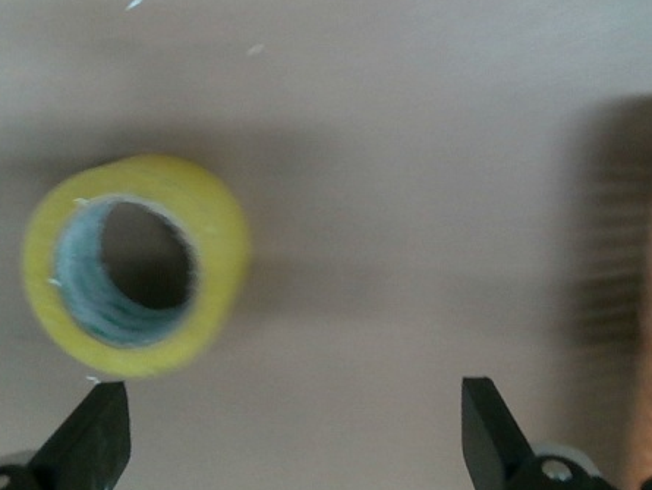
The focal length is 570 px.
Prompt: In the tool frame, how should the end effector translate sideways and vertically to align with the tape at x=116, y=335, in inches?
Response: left by 4.0, down by 1.4

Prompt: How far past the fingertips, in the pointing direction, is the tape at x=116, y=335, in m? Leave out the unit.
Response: 0.130

